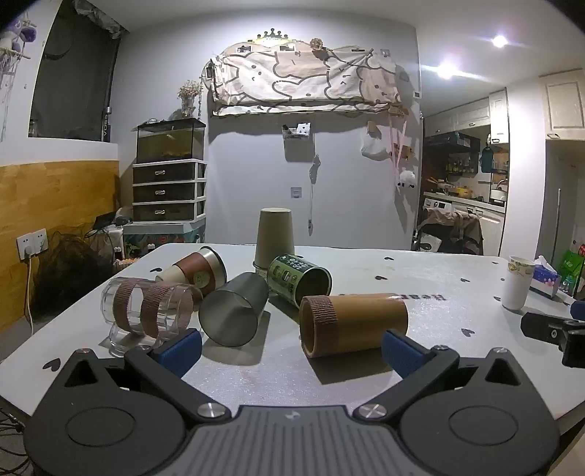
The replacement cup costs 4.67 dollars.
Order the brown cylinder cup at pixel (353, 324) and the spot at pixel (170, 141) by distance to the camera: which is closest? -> the brown cylinder cup
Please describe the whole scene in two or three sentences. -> A white table in an indoor room holds an assortment of cup-like objects, most of them lying on their sides, along with a brown block-like object. Behind it, a decorative hanging is mounted on a grey wall, with a stack of drawers to the left and a kitchen area to the right. Black gripper parts occupy the foreground.
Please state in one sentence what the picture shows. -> The picture shows several cup-like and block-like objects on a white table, with the black parts of a gripper in the foreground.
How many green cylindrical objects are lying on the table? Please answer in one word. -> One
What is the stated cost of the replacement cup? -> The stated cost of the replacement cup is 4.67 dollars.
